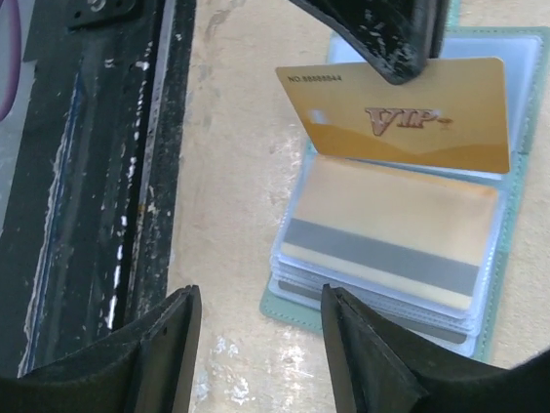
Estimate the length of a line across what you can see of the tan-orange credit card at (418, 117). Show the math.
Physical span ≈ 8.3 cm
Opposite edges: (301, 120), (506, 115)
Apparent span = √((506 − 301)² + (120 − 115)²) = 205 px
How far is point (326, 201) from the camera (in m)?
0.205
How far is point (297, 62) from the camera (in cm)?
25.0
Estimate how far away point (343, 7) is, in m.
0.122
